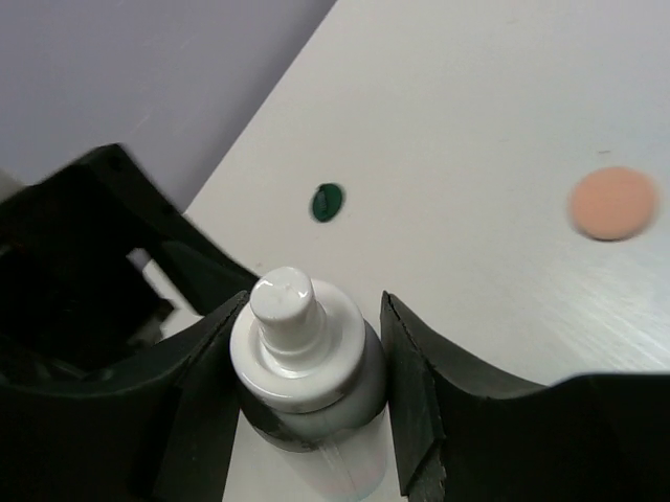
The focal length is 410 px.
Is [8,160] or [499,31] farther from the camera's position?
[8,160]

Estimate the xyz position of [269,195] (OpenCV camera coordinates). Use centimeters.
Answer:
(-9.6, -9.1, 59.9)

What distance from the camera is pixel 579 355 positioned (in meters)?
0.301

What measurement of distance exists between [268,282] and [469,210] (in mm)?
338

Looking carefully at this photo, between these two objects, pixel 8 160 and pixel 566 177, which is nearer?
pixel 566 177

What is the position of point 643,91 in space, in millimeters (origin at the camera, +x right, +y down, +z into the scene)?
(252, -136, 332)

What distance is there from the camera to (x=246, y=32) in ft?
2.151

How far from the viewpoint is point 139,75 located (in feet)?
2.021

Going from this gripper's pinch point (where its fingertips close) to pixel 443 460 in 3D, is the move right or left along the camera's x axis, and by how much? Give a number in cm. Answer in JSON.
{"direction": "right", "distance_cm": 2.3}

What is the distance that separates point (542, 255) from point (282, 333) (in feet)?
1.020

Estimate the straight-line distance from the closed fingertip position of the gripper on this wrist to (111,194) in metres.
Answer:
0.110

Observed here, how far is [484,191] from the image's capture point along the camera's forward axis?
39.1 cm

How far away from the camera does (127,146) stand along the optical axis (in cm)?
66.6

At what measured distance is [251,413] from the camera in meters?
0.111

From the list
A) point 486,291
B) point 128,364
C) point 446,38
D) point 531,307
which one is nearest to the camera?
point 128,364

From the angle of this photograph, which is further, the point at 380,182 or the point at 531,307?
the point at 380,182

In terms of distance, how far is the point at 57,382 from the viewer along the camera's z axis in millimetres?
144

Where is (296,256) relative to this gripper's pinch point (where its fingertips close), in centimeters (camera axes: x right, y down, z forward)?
(-4.3, -1.7, 37.1)

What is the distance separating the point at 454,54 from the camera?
468 mm

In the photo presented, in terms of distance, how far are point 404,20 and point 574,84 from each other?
10.43 inches

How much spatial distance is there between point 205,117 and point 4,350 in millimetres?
632

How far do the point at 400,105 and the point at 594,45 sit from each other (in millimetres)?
202

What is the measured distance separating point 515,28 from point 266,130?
1.258 feet

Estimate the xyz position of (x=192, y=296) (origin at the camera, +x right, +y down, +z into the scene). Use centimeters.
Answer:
(-7.5, 2.1, 21.5)

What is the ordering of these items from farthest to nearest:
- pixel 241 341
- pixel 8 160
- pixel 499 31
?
pixel 8 160, pixel 499 31, pixel 241 341

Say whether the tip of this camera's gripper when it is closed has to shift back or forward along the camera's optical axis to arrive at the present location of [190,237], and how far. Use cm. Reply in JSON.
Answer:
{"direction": "forward", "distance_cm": 4.5}

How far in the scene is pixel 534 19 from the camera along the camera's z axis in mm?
418
